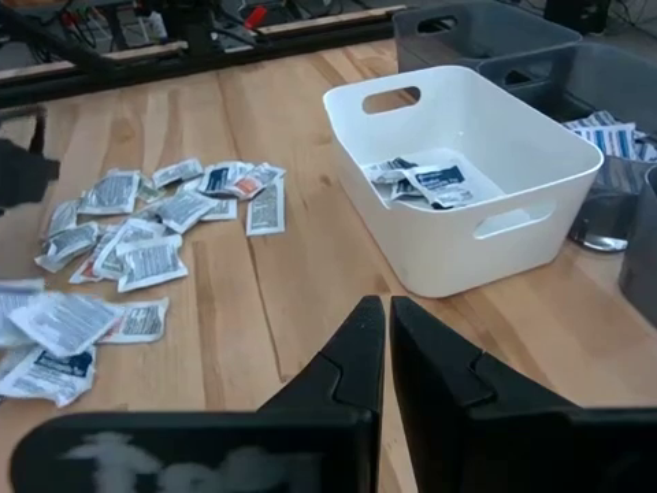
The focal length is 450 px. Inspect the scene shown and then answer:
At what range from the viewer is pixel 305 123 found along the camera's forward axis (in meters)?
0.52

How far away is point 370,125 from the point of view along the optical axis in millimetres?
409

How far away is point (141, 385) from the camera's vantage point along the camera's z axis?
27.5 centimetres

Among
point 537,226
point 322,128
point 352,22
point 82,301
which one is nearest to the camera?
point 537,226

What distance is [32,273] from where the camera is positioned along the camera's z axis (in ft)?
1.19

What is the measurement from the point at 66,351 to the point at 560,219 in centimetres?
32.3

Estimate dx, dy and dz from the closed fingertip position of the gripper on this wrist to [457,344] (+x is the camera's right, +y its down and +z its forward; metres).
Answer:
(0.007, -0.001, -0.030)

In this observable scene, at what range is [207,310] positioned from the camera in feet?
1.04

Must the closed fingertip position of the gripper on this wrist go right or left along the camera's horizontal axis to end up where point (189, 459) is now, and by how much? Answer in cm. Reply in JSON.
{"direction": "left", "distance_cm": 2.7}

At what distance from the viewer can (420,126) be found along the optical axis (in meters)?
0.42

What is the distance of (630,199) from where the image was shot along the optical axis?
28.0 centimetres

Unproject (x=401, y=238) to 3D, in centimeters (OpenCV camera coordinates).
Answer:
(4.6, -0.5, 27.7)

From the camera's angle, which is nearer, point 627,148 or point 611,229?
point 611,229

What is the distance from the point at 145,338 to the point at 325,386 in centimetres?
26.6

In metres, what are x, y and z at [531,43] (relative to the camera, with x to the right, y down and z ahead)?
(0.226, -0.226, 0.482)

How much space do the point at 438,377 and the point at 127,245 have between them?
34.4 centimetres

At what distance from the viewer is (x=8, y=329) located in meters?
0.30

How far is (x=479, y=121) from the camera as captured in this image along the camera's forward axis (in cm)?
39.1

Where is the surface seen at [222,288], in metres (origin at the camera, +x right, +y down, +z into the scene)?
(-0.076, 0.030, 0.330)

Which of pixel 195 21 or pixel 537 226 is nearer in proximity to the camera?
pixel 537 226

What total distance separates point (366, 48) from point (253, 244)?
0.47 metres

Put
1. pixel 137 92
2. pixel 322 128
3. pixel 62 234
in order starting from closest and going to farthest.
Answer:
pixel 62 234 → pixel 322 128 → pixel 137 92

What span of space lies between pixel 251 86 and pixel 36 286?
40.5 centimetres

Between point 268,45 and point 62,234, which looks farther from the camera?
point 268,45

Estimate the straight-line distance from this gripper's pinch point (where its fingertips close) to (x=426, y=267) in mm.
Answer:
178

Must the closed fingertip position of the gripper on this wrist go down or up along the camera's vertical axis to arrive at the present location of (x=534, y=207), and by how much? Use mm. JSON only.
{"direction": "up", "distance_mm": 43}

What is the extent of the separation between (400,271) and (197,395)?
150 millimetres
